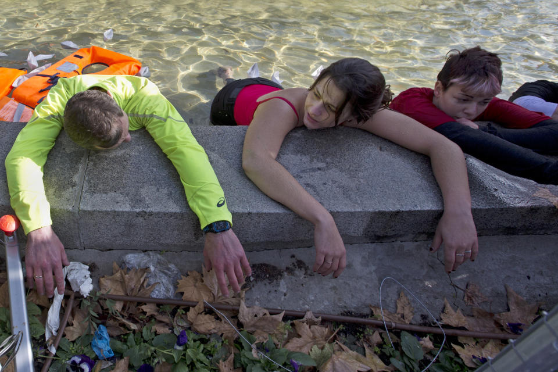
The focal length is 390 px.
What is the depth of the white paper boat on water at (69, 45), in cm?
532.0
